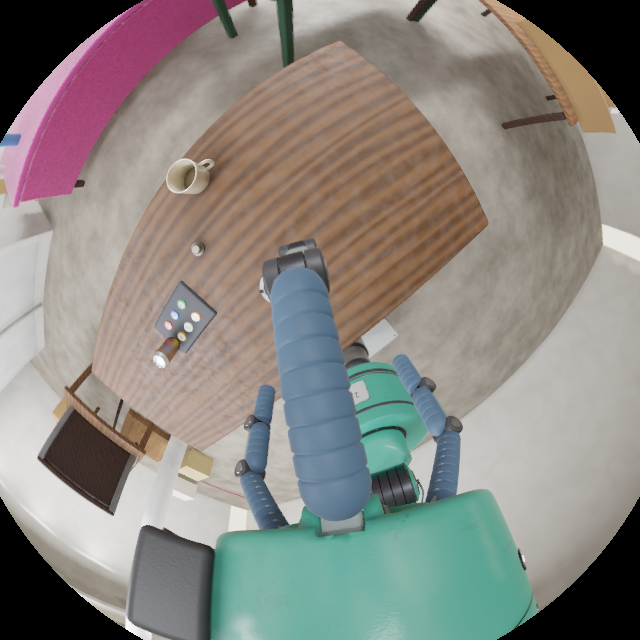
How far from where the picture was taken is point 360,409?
2.037 feet

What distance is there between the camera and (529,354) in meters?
2.164

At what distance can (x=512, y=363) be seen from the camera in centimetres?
217.1

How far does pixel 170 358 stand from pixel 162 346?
0.054 m

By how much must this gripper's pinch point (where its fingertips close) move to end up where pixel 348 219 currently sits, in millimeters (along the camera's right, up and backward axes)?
(82, 322, -437)

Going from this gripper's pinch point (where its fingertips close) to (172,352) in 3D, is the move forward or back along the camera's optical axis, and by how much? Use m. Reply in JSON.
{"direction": "forward", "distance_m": 0.501}

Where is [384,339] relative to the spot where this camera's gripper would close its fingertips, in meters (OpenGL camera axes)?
(0.409, -0.106, -1.191)

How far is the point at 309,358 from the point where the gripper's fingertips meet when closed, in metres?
0.131

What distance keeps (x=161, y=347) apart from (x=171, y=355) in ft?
0.158

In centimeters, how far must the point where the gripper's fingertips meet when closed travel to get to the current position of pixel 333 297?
55.9

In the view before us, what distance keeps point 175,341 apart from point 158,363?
0.371 ft

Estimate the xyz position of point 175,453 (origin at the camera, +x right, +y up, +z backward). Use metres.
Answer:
(-1.817, -1.679, -1.990)

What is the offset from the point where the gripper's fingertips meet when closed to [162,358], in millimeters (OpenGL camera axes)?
(-550, -114, -445)

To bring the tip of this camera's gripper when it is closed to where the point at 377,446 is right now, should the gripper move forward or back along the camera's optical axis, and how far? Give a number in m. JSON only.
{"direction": "forward", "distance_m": 0.377}

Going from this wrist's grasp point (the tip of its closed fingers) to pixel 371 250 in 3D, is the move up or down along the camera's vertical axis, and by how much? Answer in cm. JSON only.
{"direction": "up", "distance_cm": 23.9}

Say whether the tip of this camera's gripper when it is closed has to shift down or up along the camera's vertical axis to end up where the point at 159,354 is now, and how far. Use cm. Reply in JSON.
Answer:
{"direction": "down", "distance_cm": 10.1}

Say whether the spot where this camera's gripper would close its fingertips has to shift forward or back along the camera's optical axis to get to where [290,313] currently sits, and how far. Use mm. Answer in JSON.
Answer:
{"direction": "back", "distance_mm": 125}

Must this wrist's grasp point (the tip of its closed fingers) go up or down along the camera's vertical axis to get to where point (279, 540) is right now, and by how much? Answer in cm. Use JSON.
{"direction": "down", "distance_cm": 2.4}

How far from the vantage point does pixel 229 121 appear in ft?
1.410

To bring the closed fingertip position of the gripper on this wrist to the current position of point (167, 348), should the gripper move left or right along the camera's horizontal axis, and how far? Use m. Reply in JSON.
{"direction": "left", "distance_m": 0.554}
